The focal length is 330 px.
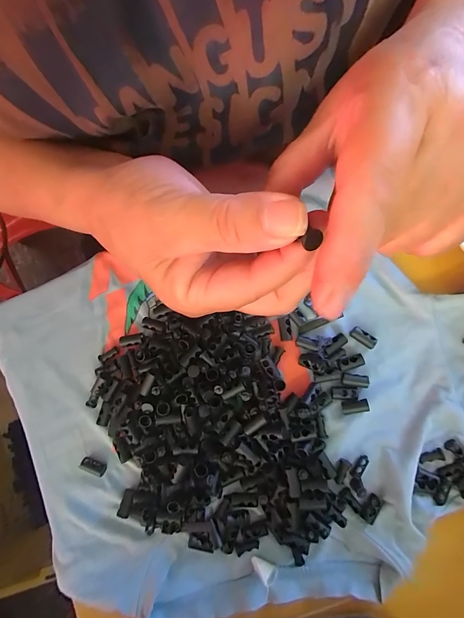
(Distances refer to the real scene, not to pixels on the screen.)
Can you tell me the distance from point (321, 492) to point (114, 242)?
0.665 feet

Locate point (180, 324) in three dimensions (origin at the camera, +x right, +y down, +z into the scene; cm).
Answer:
(-3.9, 1.2, 24.4)

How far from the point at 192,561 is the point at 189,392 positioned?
12.0 cm

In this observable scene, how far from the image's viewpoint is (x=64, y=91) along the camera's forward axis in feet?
0.556

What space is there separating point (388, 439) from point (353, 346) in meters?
0.068

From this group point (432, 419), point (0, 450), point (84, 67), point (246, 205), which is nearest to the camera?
point (246, 205)

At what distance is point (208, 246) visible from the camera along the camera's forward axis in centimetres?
13.6

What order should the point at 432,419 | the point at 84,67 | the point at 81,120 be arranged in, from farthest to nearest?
the point at 432,419 → the point at 81,120 → the point at 84,67

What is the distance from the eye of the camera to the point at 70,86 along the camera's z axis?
0.551ft

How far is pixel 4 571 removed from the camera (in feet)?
2.250

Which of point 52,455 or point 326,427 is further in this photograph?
point 52,455

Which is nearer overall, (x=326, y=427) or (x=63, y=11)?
(x=63, y=11)

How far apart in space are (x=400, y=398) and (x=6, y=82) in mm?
301

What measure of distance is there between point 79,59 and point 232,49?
7.6 centimetres

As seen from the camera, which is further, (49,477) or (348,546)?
(49,477)

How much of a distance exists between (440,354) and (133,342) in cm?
22.7

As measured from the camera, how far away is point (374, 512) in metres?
0.218

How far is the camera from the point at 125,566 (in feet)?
0.770

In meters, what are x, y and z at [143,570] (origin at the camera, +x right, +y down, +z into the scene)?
(-0.063, 0.187, 0.232)

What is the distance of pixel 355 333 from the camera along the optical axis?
236 mm

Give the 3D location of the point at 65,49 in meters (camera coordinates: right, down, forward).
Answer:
(-0.079, -0.123, 0.154)

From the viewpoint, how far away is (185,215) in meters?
0.130

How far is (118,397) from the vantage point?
0.790 ft
